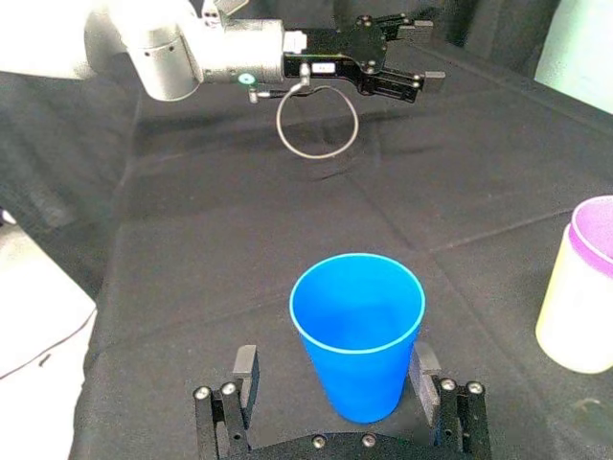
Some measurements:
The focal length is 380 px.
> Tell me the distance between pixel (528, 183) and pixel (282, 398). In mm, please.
316mm
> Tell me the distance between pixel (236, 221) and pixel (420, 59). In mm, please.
508mm
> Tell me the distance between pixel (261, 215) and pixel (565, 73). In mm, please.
816mm
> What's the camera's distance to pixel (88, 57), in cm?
34.2cm
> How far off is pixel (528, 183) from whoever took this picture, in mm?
376mm
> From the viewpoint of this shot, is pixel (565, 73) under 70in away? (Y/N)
Y
